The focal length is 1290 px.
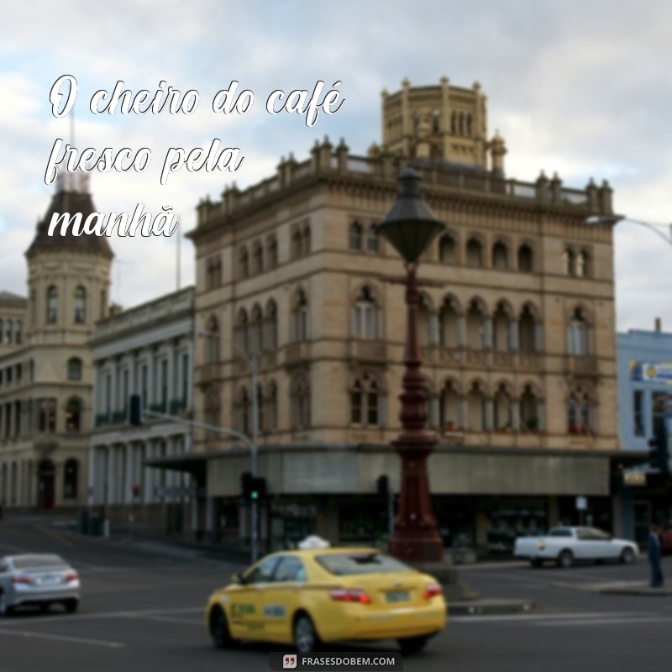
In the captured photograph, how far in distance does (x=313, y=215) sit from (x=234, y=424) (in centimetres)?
1149

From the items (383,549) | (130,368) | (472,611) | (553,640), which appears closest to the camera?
(553,640)

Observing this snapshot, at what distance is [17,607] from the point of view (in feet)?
92.1

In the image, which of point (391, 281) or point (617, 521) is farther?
point (617, 521)

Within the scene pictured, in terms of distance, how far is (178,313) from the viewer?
6700 centimetres

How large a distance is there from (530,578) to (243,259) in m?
24.7

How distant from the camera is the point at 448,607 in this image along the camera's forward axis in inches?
973

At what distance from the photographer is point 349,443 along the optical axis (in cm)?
5297

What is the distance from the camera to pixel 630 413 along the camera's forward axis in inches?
2472

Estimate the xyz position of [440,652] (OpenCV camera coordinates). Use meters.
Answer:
(1.41, 4.25, 17.31)

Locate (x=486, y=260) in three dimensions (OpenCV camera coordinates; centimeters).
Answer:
(682, -340, 5822)

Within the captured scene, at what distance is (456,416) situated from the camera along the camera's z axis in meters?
57.1

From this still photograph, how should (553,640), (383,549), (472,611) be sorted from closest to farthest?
1. (553,640)
2. (472,611)
3. (383,549)

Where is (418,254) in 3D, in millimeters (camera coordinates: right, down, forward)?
(1734, -1716, 26969)

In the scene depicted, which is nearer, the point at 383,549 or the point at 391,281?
the point at 391,281

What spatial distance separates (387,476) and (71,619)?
2255cm

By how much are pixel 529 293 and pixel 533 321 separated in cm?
133

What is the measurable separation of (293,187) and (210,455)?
1239 centimetres

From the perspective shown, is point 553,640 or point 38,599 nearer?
point 553,640

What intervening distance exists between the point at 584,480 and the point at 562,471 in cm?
125

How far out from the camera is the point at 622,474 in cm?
5909

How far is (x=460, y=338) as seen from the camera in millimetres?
57281

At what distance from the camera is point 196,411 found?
210 feet
